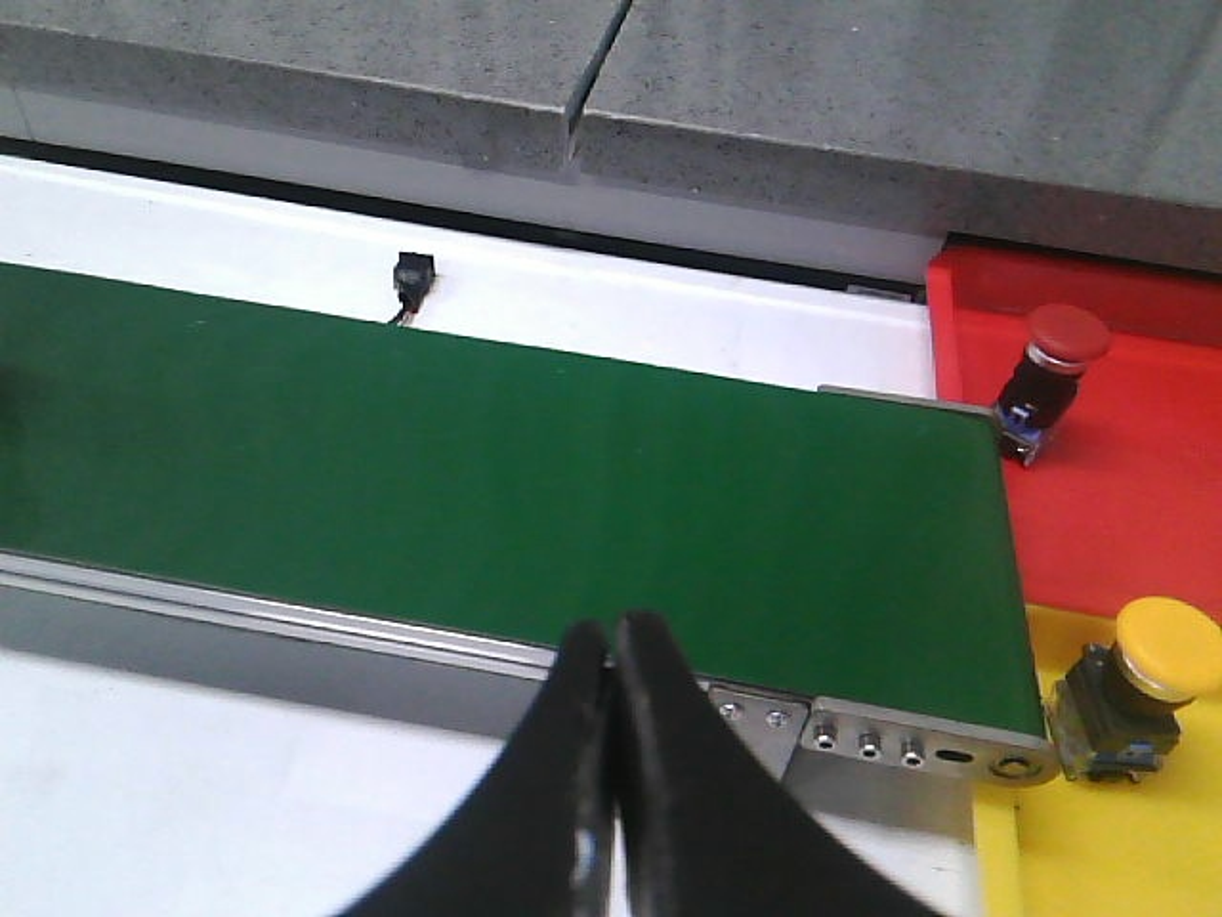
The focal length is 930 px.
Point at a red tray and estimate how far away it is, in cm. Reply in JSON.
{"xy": [1117, 507], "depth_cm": 46.6}
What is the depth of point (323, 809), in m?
0.342
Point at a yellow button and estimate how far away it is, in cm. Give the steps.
Pixel: (1169, 639)
Opposite edges: (1169, 598), (1169, 692)
Size in pixels = 692 - 598 = 94 px
Real size ≈ 3.4 cm
Distance = focal length × real size / size in pixels = 930 × 3.4 / 94 = 33.6 cm
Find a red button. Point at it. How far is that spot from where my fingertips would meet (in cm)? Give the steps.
Where the fingertips would meet: pixel (622, 692), depth ≈ 11.7 cm
Red button: pixel (1066, 333), depth ≈ 43.6 cm
Forward = object depth - fingertip depth = 43.6 - 11.7 = 31.9 cm
Right of the fingertips ≈ 20.7 cm
Down from the fingertips ≈ -8.0 cm
Straight-line distance = √(forward² + right² + down²) = √(31.9² + 20.7² + (-8.0)²) = 38.9 cm
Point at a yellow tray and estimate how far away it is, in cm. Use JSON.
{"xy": [1066, 849], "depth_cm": 34.6}
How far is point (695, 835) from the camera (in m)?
0.069
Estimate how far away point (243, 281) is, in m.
0.545
